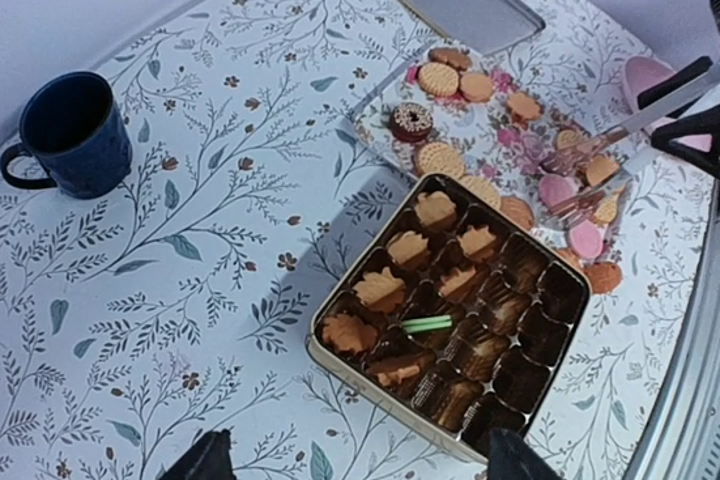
fingertip distance (the blue mug) (millimetres) = 406
